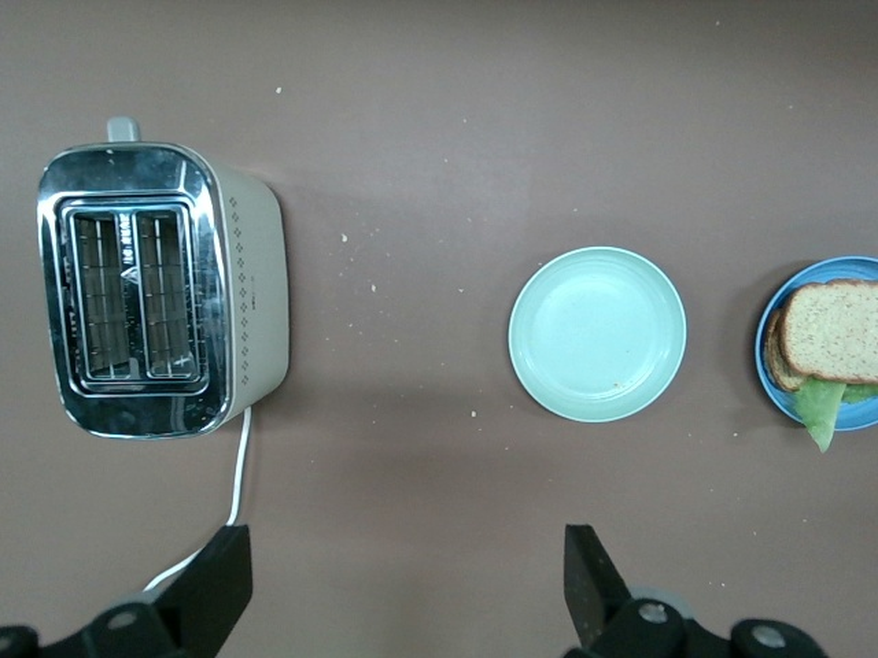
Query: Tool tip moves 7.2 in along its heading. Still short of the toaster at (162, 252) afterwards? Return a boolean.
Result: True
Query: Does pointing the jaws straight at the toaster at (162, 252) require an upward or a downward shift in the gripper camera image?
Result: Up.
Query: Where's the toaster at (162, 252) relative to the claw, left or right?
Result: Left.
